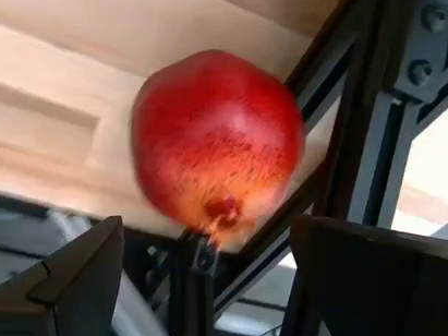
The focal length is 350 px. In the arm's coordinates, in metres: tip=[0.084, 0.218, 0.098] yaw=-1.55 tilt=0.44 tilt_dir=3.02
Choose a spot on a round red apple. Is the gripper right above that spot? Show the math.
Round red apple: pixel (217, 145)
Spot straight below the gripper: (210, 150)
Gap right in the picture ≈ 0.002 m
Gap up in the picture ≈ 0.001 m
Picture right, in the arm's axes = (cos(yaw), sin(yaw)) = (cos(-1.55), sin(-1.55)) = (0.021, -1.000)
Picture up, in the arm's axes = (-sin(yaw), cos(yaw)) = (1.000, 0.021)
Move = gap right · picture right + gap up · picture up = 0.002 · (0.021, -1.000) + 0.001 · (1.000, 0.021) = (0.001, -0.002) m
New position = tip + move = (0.084, 0.218) + (0.001, -0.002) = (0.085, 0.216) m
Distance to move = √(0.001² + (-0.002)²) = 0.002 m
Lined up (within 0.02 m)? 0.002 < 0.02, so yes
